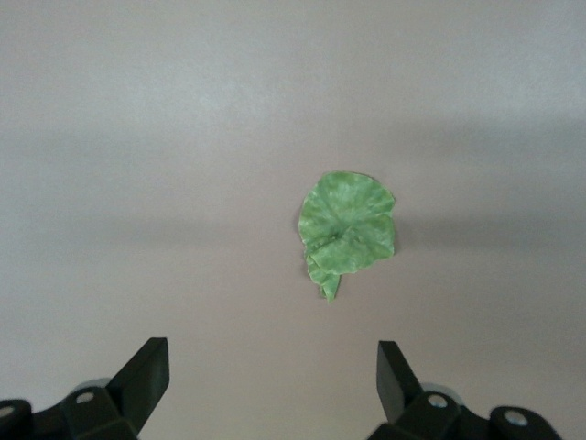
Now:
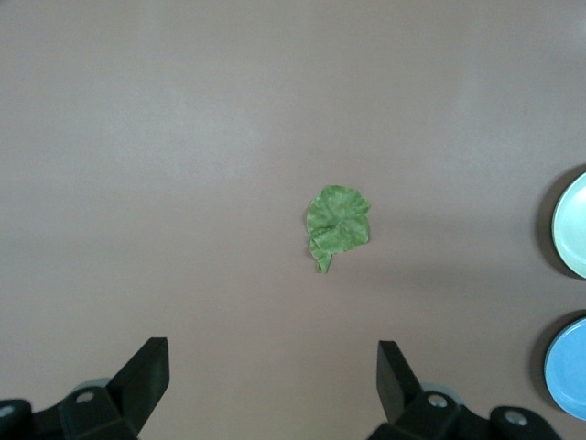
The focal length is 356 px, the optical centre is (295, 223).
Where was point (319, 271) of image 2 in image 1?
[323, 298]
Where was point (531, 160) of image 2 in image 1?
out of view
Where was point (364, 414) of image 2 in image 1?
out of view
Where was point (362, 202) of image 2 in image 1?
[382, 195]
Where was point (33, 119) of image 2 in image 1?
out of view
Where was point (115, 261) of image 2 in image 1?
[55, 292]
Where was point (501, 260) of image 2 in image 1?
out of view
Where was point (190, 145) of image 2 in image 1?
[118, 127]
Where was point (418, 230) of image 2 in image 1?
[475, 233]
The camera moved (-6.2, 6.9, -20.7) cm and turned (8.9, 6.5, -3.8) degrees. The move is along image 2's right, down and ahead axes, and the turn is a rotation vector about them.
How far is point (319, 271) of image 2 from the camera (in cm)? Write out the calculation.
In image 1: (323, 298)
Lens distortion: small
Corrected for the turn = (323, 298) rotated by (-8.9, -6.5, 3.8) degrees = (276, 358)
Shift in y = 358 - 271 = 87 px
Pixels from centre = 358 - 223 = 135 px
Depth = (focal length × move down - pixels from centre × move ahead) / shift = (356 × 6.9 - 135 × (-20.7)) / 87 = (2456.4 - (-2794.5)) / 87 = 5250.9 / 87 = 60.4 cm
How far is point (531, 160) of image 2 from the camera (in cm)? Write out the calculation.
In image 1: out of view, so can't triangulate
Depth by eye ≈ 57.5 cm
